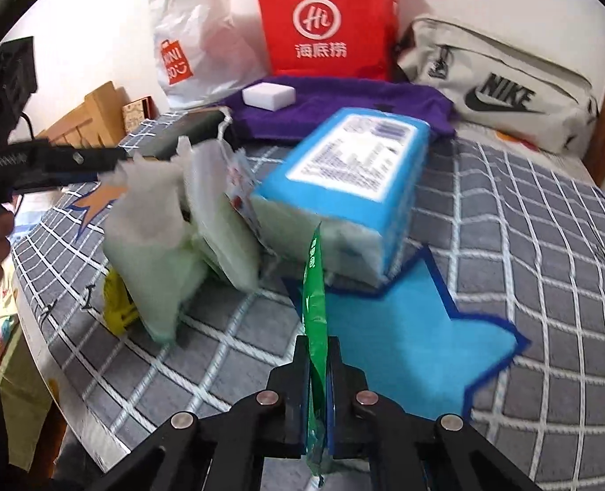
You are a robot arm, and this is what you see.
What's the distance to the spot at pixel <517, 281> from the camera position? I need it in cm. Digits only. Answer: 14.8
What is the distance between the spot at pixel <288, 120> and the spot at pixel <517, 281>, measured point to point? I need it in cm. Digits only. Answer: 27.9
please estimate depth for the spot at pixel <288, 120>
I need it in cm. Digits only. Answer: 29.5
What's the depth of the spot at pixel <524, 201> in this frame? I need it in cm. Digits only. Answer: 21.9
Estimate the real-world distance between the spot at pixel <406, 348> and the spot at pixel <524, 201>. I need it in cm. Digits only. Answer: 22.3
